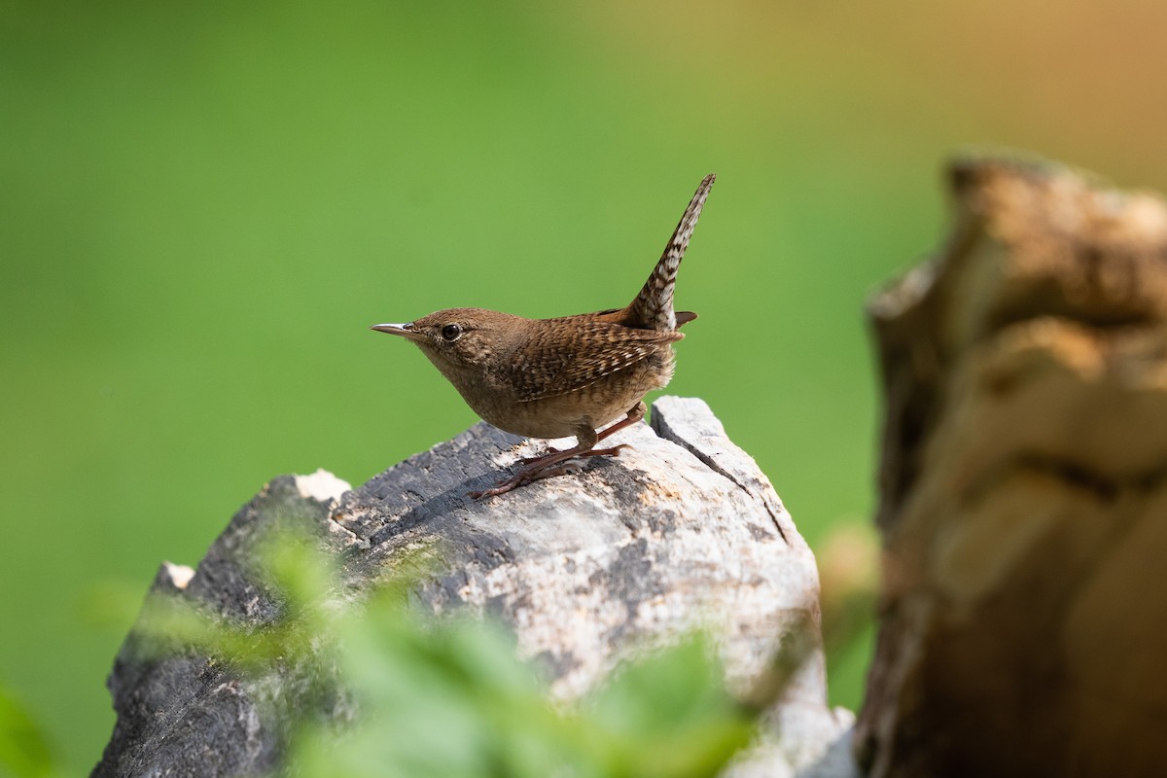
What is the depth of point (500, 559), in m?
4.050
